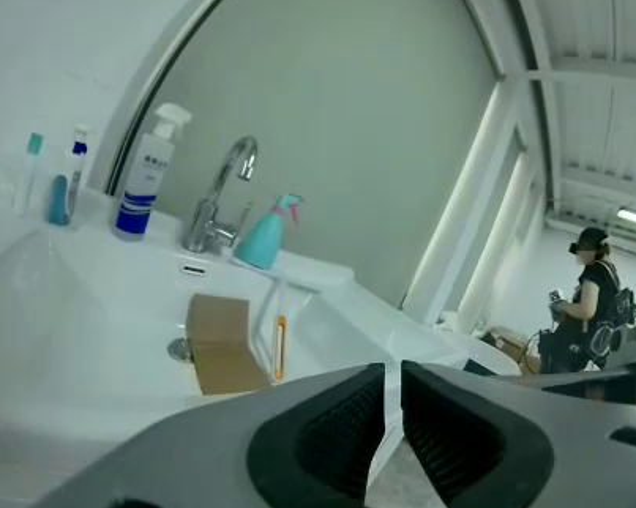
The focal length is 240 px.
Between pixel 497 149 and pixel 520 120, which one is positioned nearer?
pixel 497 149

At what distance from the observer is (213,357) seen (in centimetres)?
43.8

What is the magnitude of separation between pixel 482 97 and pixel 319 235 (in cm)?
152.2

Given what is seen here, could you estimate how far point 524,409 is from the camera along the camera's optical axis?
4.7 cm

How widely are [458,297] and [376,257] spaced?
138.2 centimetres

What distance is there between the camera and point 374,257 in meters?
1.217

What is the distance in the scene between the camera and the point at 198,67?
0.569 meters

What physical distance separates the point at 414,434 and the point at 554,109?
2682 mm

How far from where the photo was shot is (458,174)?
53.64 inches

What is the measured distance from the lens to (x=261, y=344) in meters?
0.532

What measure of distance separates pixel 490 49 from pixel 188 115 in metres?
1.946

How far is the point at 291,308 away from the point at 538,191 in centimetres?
341.2

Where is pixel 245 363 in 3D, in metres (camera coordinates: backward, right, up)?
(-0.454, -0.147, -0.211)

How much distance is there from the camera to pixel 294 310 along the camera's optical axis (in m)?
0.624

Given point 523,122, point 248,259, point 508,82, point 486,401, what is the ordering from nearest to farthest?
point 486,401 < point 248,259 < point 508,82 < point 523,122

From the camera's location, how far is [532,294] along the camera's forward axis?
2657 millimetres

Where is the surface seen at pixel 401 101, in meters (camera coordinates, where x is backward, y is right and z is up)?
(-0.933, 0.353, 0.711)

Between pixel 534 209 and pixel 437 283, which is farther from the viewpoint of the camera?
pixel 534 209

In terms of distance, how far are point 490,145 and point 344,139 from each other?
116.4 cm

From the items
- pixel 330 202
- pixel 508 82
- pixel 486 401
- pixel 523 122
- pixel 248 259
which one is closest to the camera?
pixel 486 401

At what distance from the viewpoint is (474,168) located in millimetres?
1322

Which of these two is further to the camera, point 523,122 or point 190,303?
point 523,122

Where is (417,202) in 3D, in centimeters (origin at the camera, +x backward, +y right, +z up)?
(-123.6, 54.9, 29.2)
